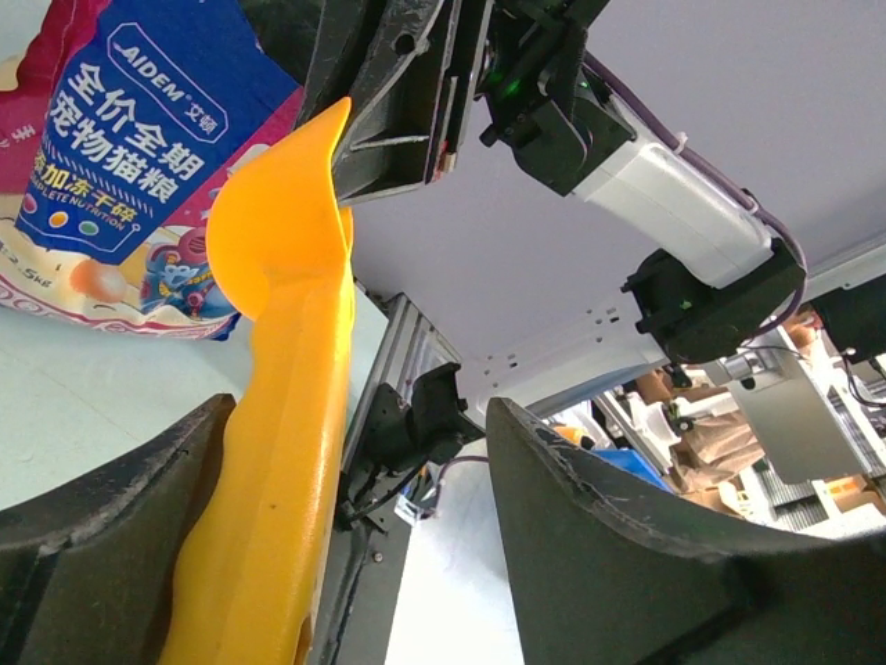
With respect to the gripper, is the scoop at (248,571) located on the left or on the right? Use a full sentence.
To grasp the scoop at (248,571), the jaws have to slide left.
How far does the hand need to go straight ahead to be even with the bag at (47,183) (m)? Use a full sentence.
Counting only the direction the gripper points, the bag at (47,183) is ahead of the jaw tips by 0.203 m.
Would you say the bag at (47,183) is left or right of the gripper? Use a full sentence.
With respect to the fingers, the bag at (47,183) is located on the left.
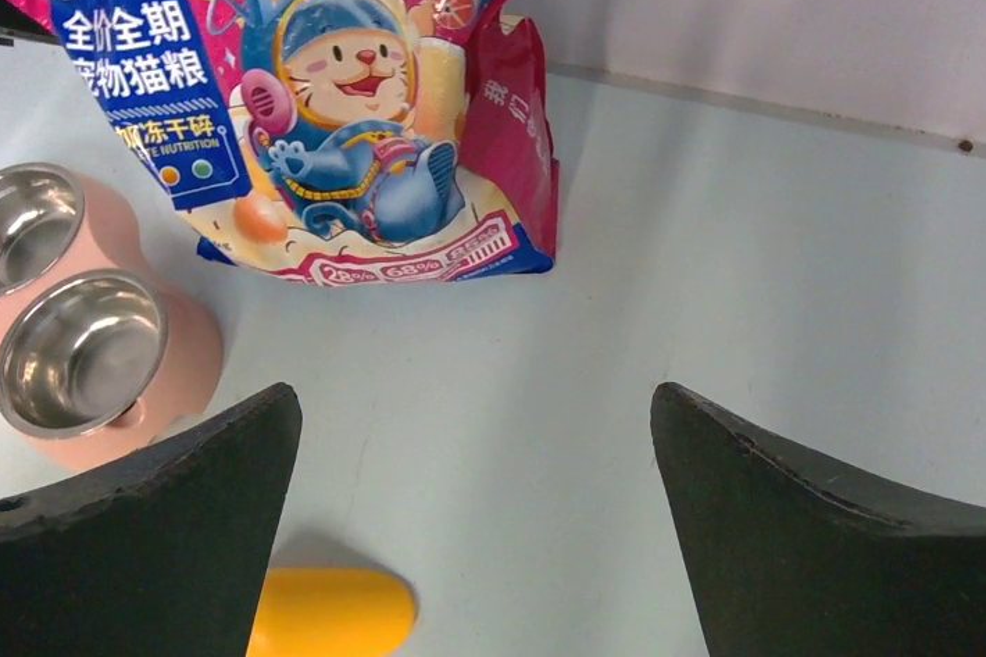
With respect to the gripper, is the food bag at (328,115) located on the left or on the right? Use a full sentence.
To grasp the food bag at (328,115), the jaws have to slide left.
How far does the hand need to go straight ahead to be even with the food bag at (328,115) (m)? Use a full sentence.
Counting only the direction the gripper points, the food bag at (328,115) is ahead of the jaw tips by 0.227 m.
